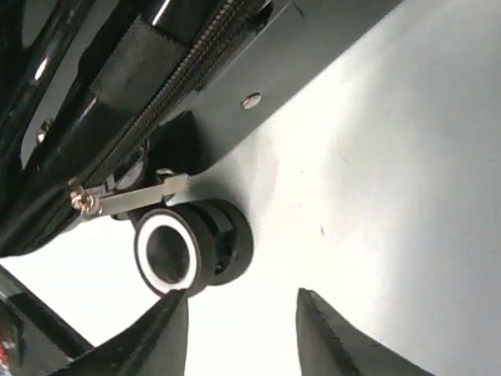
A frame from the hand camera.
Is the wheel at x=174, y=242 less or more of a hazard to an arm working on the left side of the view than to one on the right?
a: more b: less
a
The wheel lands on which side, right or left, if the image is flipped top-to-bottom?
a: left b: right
a
